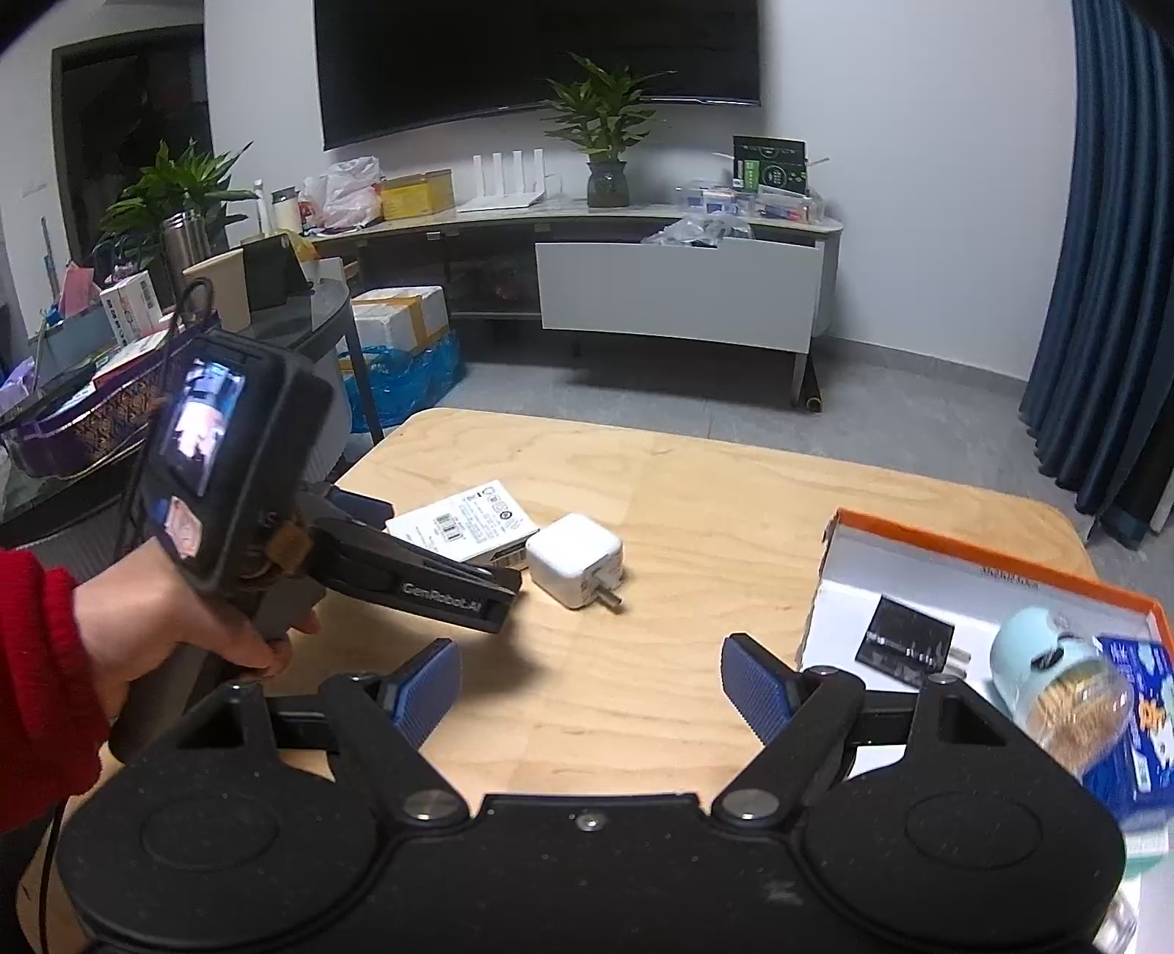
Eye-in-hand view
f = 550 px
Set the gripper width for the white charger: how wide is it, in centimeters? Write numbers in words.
Five centimetres
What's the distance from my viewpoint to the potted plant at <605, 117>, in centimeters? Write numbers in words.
Ninety-eight centimetres
